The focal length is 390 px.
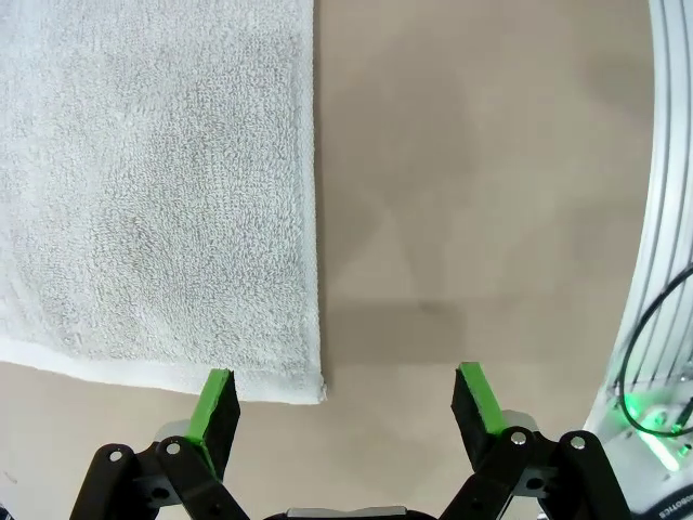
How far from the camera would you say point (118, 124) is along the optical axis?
0.454ft

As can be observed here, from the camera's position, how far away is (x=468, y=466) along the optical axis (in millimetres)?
194

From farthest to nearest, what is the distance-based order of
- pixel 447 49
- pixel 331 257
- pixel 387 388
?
pixel 387 388
pixel 331 257
pixel 447 49

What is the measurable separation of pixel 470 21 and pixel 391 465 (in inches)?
8.39

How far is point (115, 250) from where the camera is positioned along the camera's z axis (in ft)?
0.519

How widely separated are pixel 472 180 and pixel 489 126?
0.022 metres

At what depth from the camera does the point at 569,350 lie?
0.539ft

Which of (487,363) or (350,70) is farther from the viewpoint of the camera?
(487,363)

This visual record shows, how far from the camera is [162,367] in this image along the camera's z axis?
0.180 m

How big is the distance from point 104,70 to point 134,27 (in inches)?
0.89

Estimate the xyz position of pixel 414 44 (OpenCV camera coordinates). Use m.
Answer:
(0.025, -0.080, 0.124)

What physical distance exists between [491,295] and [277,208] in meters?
0.094

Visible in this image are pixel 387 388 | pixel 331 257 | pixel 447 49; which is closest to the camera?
pixel 447 49

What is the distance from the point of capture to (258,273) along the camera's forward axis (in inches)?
6.23

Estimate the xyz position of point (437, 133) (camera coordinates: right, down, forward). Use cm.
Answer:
(3.4, -4.9, 13.6)

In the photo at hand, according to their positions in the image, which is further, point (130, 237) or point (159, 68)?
point (130, 237)

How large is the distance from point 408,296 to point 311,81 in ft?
0.301

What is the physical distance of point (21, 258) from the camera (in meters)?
0.162

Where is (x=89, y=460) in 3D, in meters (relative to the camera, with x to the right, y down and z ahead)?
(-0.186, 0.141, 0.218)

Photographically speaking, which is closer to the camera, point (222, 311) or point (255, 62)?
point (255, 62)

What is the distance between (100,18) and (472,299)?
20.2cm

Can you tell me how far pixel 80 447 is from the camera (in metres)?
0.214

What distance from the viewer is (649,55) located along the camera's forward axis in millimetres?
114
